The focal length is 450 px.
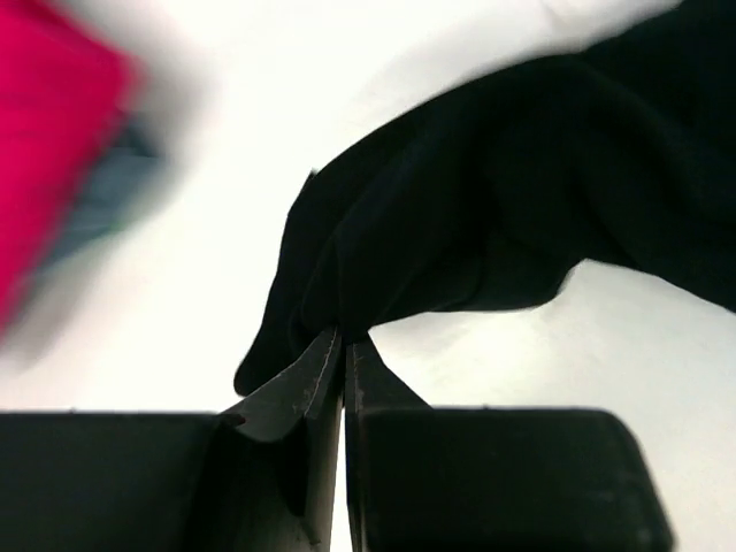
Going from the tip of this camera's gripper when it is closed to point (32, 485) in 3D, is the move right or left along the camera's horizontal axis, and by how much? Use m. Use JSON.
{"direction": "left", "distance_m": 0.018}

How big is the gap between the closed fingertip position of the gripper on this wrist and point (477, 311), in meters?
0.146

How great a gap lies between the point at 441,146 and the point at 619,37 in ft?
0.406

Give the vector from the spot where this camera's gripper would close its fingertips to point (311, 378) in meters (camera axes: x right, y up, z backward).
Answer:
(-0.006, -0.004, 0.053)

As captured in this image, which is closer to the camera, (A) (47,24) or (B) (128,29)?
(A) (47,24)

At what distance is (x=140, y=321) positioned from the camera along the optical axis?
0.302m

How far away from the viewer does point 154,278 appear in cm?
29.4

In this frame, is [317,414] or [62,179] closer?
[317,414]

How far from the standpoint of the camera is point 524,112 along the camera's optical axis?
0.695ft

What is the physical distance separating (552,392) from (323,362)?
23.5 centimetres

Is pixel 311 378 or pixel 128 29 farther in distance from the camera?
pixel 128 29

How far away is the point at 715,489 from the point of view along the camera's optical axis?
0.302m

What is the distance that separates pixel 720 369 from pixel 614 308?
3.20 inches

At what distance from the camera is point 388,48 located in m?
0.255

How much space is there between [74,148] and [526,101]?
22.0cm

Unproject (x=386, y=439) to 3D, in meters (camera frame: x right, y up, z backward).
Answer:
(0.002, -0.011, -0.033)

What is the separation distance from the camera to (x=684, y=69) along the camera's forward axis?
0.223 m

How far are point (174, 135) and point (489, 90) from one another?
0.615 ft

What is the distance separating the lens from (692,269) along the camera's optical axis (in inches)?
9.57

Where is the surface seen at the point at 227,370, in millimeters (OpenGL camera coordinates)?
(-93, -60, -306)

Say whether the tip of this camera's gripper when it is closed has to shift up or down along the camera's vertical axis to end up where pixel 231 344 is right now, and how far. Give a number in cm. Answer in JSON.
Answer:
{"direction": "down", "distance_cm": 2.4}

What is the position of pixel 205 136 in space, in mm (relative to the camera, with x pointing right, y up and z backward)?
(-96, 90, -273)

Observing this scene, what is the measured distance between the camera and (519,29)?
24.9 centimetres

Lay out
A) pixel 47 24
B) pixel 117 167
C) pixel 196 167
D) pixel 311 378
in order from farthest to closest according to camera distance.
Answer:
pixel 196 167, pixel 117 167, pixel 47 24, pixel 311 378

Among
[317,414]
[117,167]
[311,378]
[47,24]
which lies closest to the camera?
[317,414]

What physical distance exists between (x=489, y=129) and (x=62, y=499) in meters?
0.214

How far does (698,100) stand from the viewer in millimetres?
225
